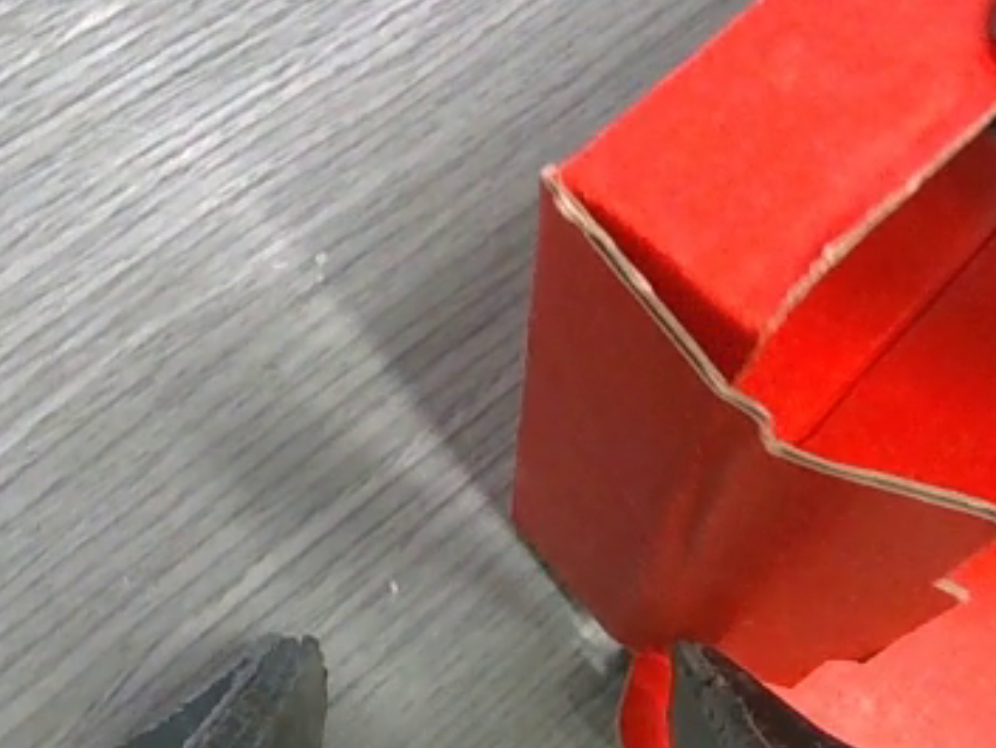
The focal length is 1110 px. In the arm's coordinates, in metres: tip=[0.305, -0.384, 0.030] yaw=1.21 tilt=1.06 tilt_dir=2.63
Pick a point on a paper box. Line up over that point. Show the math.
Paper box: at (901, 424)
Spot straight below the gripper: (473, 676)
Error right in the picture ≈ 0.070 m
Error up in the picture ≈ 0.041 m
Picture right, in the arm's axes = (cos(yaw), sin(yaw)) = (cos(1.21), sin(1.21)) = (0.353, 0.936)
Picture up, in the arm's axes = (-sin(yaw), cos(yaw)) = (-0.936, 0.353)
Move = error right * picture right + error up * picture up = 0.070 * (0.353, 0.936) + 0.041 * (-0.936, 0.353) = (-0.014, 0.080) m
Goal = tip + move = (0.305, -0.384) + (-0.014, 0.080) = (0.291, -0.304) m
Distance to move = sqrt((-0.014)^2 + 0.080^2) = 0.081 m
Lined up already (within 0.02 m)? 0.081 >= 0.02, so no
